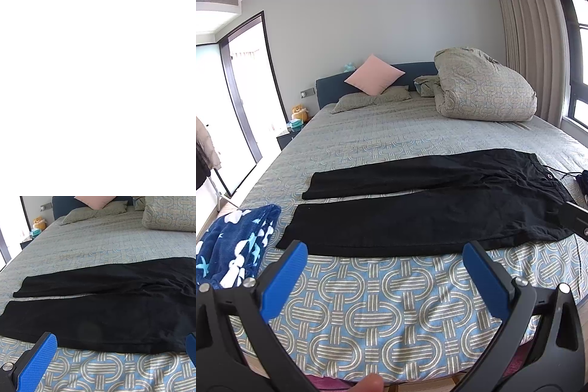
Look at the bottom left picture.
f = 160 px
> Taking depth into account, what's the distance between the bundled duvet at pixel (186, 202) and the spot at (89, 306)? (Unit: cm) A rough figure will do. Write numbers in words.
Eighty centimetres
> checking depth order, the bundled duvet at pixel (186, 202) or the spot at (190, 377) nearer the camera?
The spot at (190, 377)
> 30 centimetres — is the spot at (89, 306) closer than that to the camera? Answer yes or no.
No
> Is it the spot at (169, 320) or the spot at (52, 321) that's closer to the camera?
The spot at (169, 320)
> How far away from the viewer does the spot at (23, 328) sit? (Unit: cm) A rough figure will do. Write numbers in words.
Forty-three centimetres
